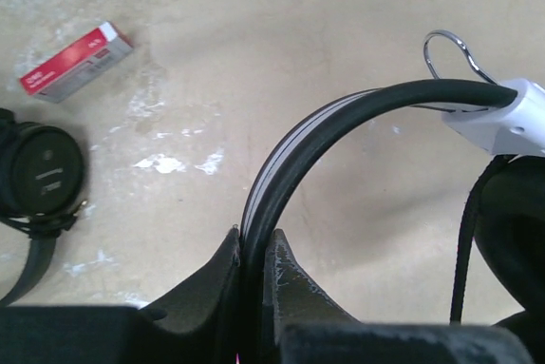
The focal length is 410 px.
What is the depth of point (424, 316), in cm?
35.9
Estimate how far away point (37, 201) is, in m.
0.282
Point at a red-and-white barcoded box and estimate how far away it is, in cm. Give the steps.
Pixel: (68, 70)
Opposite edges: (31, 95), (122, 35)
Size in pixels = √((122 − 31)² + (95 − 35)²) = 109 px
Actual size ≈ 7.7 cm
Distance from the camera = focal length × actual size ÷ size in pixels = 410 × 7.7 ÷ 109 = 29.0 cm
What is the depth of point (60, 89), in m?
0.305
